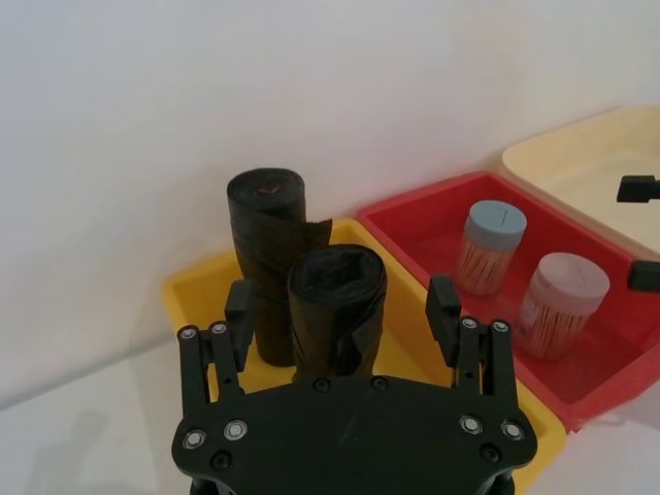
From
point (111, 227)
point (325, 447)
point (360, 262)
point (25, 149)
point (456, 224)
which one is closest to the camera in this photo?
point (325, 447)

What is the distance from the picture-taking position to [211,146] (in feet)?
0.972

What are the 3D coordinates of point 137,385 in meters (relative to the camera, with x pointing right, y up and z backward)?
(-0.157, -0.112, -0.331)

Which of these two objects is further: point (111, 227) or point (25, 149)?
point (111, 227)

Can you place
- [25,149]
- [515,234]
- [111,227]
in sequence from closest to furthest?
1. [25,149]
2. [111,227]
3. [515,234]

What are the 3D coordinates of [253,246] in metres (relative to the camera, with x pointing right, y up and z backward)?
(-0.046, 0.001, -0.246)

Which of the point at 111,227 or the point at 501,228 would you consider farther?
the point at 501,228

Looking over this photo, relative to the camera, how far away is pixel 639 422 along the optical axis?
0.317 metres

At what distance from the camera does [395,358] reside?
351mm

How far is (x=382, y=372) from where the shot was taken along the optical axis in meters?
0.343

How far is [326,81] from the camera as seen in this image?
315mm

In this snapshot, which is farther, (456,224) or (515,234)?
(456,224)

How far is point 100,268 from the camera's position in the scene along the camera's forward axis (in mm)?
304

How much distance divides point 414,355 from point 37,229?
11.61 inches

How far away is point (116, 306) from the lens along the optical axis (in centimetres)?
32.7

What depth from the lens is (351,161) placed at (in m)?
0.372

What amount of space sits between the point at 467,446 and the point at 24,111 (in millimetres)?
272

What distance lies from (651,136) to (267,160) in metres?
0.651

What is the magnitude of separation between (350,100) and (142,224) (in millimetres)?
191

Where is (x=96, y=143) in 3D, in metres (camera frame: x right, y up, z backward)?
(-0.148, 0.067, -0.255)

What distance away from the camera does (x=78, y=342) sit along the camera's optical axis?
326 mm

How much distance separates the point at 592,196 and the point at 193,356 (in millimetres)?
590

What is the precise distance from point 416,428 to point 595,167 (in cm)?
65.0
